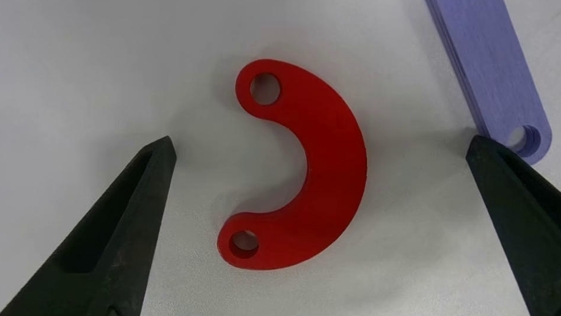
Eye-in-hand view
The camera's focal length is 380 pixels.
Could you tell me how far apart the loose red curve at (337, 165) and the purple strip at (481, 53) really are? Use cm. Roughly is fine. ~5 cm
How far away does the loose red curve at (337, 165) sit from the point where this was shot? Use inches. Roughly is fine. ~5 in
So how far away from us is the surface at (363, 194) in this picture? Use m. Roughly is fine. ~0.12 m
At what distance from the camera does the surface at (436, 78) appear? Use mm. ~115 mm
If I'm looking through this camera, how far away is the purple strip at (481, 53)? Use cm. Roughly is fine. ~11 cm
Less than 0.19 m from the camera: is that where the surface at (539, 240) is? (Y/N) Y
